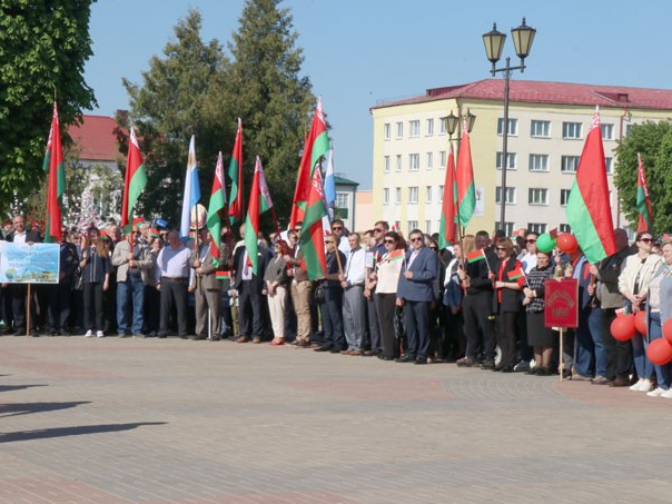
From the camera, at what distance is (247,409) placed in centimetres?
1403

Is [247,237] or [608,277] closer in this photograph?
[608,277]

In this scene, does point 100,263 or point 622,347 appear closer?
point 622,347

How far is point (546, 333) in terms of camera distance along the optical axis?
1911 centimetres

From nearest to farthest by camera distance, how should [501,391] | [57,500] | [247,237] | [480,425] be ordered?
[57,500] < [480,425] < [501,391] < [247,237]

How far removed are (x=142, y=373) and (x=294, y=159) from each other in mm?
51315

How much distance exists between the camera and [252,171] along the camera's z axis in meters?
66.4

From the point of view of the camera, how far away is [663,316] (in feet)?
53.8

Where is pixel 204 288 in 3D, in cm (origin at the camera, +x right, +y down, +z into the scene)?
(-248, 69, 2599)

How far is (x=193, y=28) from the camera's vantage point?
77116mm

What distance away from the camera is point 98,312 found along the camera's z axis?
26264mm

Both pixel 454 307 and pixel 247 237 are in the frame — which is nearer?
pixel 454 307

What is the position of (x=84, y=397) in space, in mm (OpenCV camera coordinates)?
(-2713, 1569, 14877)

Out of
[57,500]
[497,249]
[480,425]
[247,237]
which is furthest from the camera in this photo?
[247,237]

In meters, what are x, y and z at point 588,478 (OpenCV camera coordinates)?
(1.83, 1.65, 10.03)

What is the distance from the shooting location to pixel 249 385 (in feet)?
54.9

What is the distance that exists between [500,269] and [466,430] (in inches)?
289

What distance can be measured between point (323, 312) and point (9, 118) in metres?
24.6

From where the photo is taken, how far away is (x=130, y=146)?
28.5 metres

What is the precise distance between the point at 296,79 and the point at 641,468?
6270cm

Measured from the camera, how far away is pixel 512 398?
15.8 meters

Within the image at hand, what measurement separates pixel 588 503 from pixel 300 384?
833 cm

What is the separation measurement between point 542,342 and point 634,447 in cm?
741
